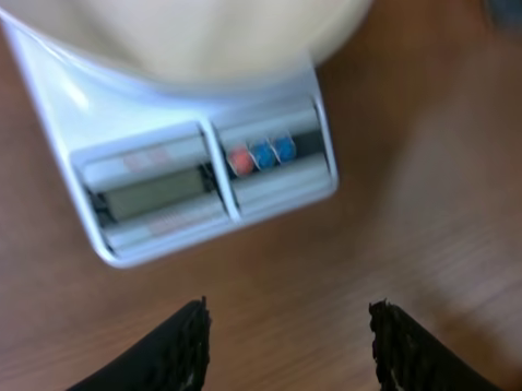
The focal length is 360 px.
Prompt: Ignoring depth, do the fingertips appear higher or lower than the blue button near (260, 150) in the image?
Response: Lower.

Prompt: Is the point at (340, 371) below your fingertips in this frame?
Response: Yep.

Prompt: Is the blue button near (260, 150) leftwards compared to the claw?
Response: Yep.

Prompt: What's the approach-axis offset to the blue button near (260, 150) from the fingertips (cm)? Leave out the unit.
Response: 13.6

